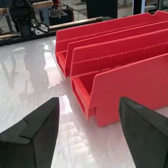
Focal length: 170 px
- TCP to the trays at 153,63 along tool axis: 12.4 centimetres
- lateral correction for the trays at 153,63: 9.6 centimetres to the right
